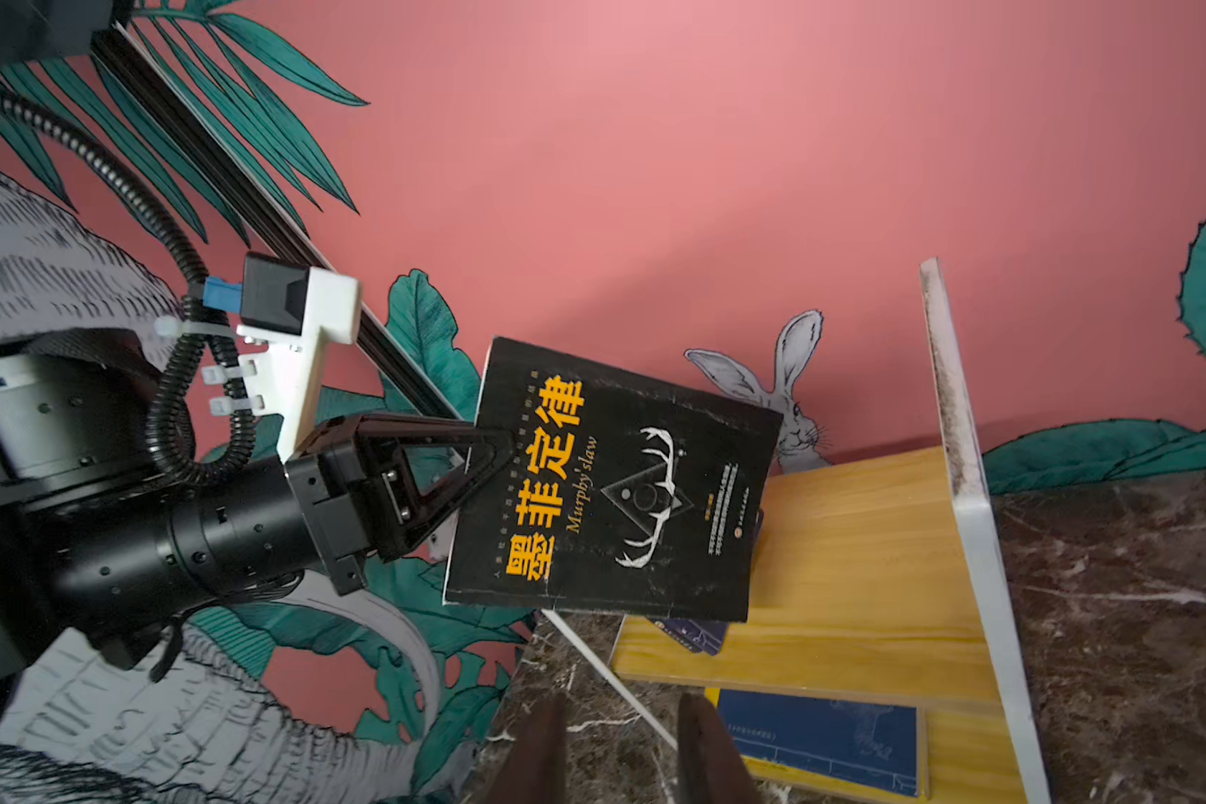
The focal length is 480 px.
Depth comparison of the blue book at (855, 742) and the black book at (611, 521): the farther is the blue book.
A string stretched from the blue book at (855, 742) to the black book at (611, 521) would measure 0.308 m.
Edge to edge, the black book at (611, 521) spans 0.178 m.
